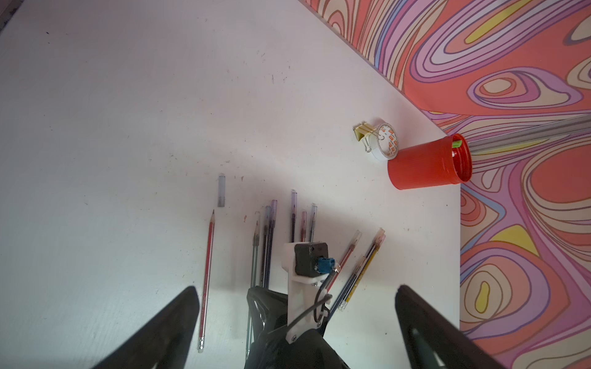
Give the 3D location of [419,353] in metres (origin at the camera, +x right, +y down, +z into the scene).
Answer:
(0.049, 0.062, 0.081)

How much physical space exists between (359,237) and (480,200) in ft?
2.040

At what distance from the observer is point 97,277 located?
0.252 meters

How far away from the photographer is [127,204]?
0.897ft

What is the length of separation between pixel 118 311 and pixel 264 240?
20.2 centimetres

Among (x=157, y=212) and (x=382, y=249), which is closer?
(x=157, y=212)

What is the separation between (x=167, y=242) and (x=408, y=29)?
2.220 feet

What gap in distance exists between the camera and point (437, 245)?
2.151 feet

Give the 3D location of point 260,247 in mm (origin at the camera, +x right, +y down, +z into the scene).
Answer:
(-61, 101, 359)

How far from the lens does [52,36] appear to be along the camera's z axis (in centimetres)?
25.3

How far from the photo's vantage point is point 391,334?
0.503 m

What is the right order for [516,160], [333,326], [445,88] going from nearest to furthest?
[333,326] < [445,88] < [516,160]

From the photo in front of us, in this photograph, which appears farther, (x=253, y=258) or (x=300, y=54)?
(x=300, y=54)

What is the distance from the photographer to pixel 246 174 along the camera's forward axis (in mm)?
360

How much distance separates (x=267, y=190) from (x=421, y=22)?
53.1 cm

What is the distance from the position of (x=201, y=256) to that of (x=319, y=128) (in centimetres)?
32.4

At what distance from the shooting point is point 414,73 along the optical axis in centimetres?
61.2

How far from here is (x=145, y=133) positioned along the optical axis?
29.1 centimetres

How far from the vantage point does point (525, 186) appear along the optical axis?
678mm

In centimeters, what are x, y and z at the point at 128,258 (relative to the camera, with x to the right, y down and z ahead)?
(-21.5, 8.9, 26.9)

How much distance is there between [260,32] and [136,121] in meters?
0.277

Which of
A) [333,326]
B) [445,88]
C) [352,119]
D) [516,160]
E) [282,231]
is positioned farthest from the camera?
[516,160]
